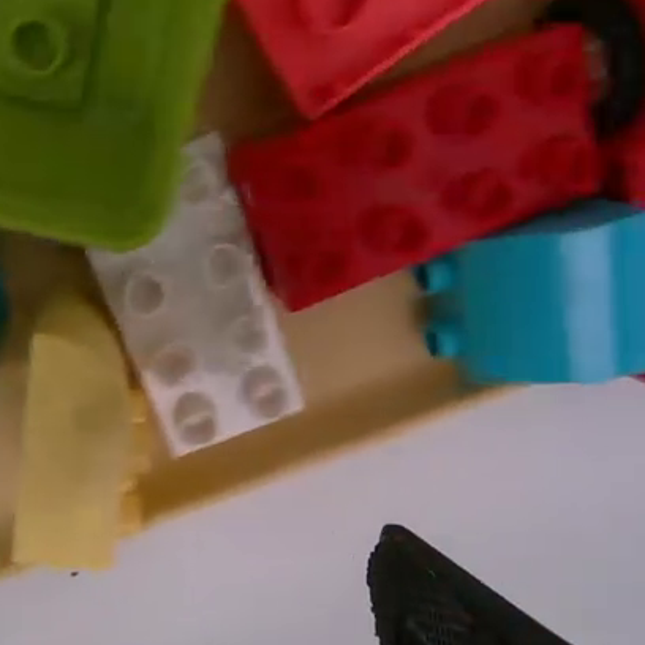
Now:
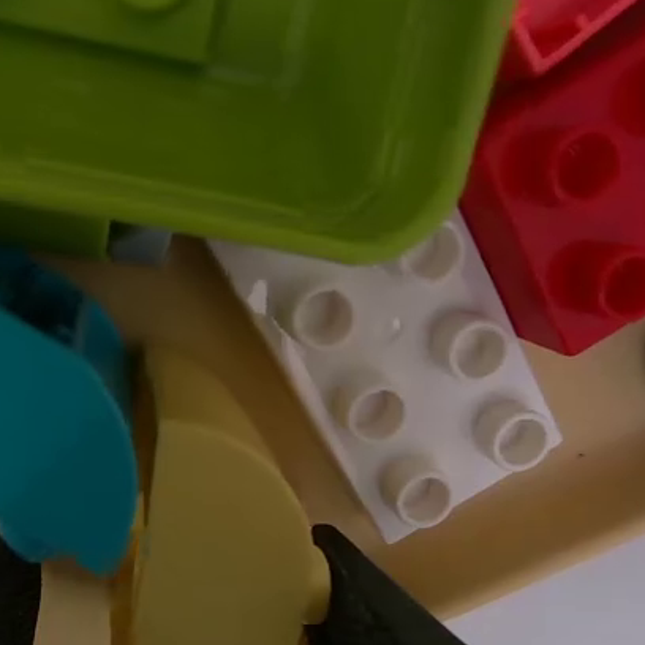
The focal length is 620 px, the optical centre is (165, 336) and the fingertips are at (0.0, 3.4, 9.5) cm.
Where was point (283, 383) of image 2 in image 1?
[124, 338]
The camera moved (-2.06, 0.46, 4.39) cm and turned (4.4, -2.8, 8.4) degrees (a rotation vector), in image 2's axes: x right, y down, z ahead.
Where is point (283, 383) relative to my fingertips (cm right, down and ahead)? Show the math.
Match in image 1: (124, 338)
Lens distortion: small
With the camera's turn undone = (124, 338) rotated by (-4.4, 2.8, -8.4) degrees = (158, 389)
Shift in x = 158 − 283 = -125 px
Pixels from centre = 158 − 165 = -7 px
Depth = (focal length × move right − pixels from centre × move ahead) ÷ shift = (620 × (-2.06) − (-7) × 4.39) ÷ (-125) = (-1277.2 − (-30.73)) ÷ (-125) = -1246.47 ÷ (-125) = 10.0 cm
Right of the camera = (x − centre x) × depth ÷ focal length = (283 − 165) × 10.0 ÷ 620 = 1.9 cm
Down from the camera = (y − centre y) × depth ÷ focal length = (383 − 336) × 10.0 ÷ 620 = 0.8 cm
From the fingertips = (right, down, depth) − fingertips = (1.9, 0.8, 10.0) − (0.0, 3.4, 9.5) = (1.9, -2.6, 0.5) cm
Between the fingers? no
